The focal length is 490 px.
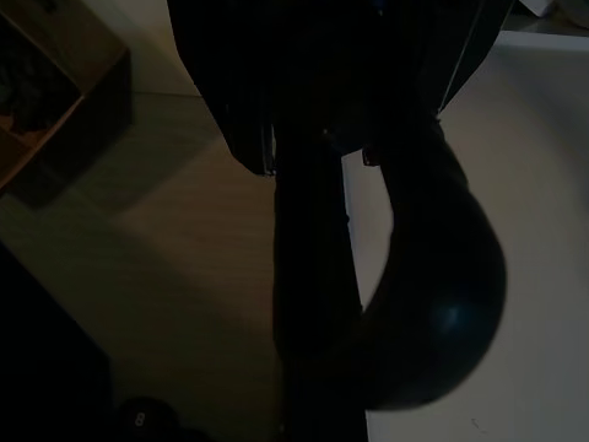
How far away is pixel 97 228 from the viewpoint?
849mm

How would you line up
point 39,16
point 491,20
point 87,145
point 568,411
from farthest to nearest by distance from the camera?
point 87,145, point 39,16, point 568,411, point 491,20

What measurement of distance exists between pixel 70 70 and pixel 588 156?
543 millimetres

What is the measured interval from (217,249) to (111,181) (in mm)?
219

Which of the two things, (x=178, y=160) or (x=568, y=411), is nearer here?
(x=568, y=411)

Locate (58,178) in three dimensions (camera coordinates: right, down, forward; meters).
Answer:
(-0.402, -0.072, 0.800)

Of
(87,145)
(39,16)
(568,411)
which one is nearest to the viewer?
(568,411)

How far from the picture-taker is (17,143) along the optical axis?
72.6 cm

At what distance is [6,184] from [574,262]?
69.8 cm

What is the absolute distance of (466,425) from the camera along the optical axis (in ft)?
0.65

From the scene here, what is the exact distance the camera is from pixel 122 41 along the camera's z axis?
0.69 m

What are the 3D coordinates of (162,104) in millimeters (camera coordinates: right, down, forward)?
(-206, -180, 742)

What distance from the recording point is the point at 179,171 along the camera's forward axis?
31.28 inches

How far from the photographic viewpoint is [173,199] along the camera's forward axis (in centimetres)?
81.8

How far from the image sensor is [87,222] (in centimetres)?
84.3

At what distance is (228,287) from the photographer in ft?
3.00

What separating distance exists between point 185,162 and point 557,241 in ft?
1.97

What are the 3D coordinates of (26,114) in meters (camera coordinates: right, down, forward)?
(-0.386, -0.153, 0.674)

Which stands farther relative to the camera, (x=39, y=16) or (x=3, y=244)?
(x=3, y=244)

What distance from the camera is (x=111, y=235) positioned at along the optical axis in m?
0.86

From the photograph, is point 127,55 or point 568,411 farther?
point 127,55

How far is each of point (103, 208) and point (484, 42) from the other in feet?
2.76

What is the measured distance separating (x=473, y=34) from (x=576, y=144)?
40.3 centimetres
